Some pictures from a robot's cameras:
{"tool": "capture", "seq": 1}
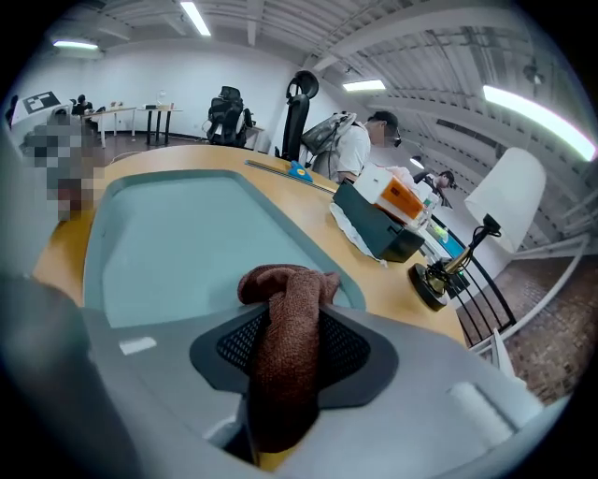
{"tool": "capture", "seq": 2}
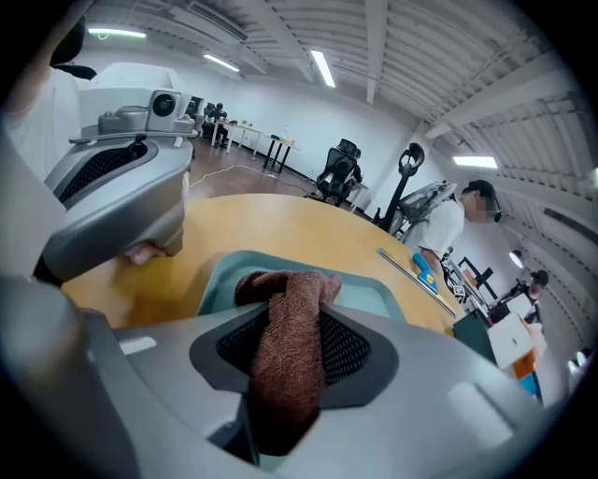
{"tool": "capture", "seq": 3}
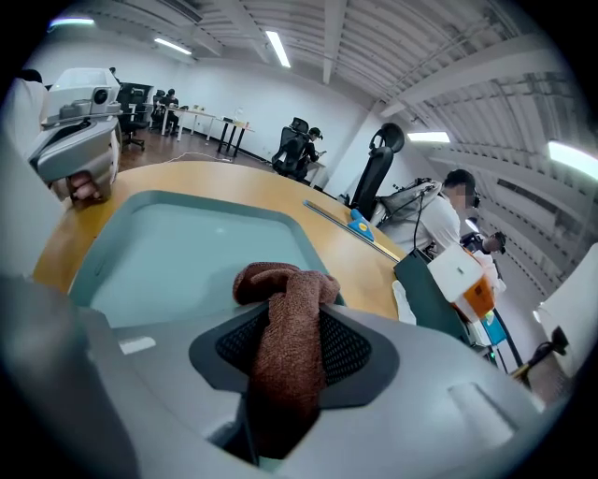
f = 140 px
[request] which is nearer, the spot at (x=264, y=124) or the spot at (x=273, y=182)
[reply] the spot at (x=273, y=182)
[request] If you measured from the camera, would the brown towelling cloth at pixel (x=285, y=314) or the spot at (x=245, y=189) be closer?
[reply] the brown towelling cloth at pixel (x=285, y=314)
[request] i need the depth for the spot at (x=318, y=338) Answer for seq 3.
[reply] 2.8 inches
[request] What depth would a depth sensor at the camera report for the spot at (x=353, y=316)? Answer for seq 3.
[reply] 2.8 inches
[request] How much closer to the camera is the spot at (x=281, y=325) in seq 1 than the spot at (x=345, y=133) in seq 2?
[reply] 115.9 inches
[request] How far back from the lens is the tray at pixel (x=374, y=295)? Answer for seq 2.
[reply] 7.5 inches
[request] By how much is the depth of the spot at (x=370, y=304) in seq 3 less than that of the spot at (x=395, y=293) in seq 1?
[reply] 1.1 inches
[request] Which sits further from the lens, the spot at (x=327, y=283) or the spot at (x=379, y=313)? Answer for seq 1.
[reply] the spot at (x=379, y=313)
